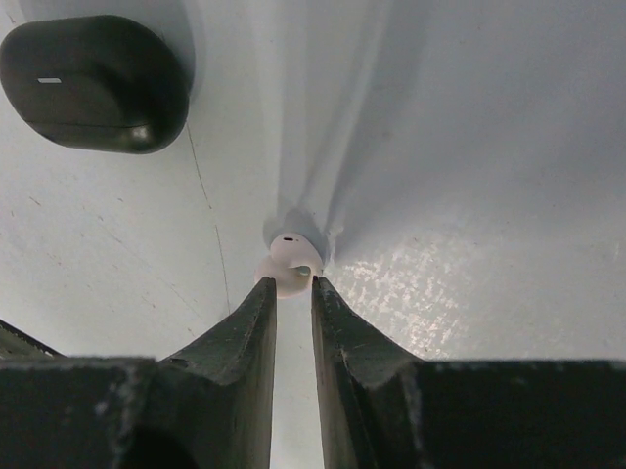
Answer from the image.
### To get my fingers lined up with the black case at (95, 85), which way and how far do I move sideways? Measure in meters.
That's 0.053 m left.

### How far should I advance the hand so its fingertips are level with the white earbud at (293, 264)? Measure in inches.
The white earbud at (293, 264) is 0.3 in ahead.

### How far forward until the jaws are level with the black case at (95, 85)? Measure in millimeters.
20 mm more.

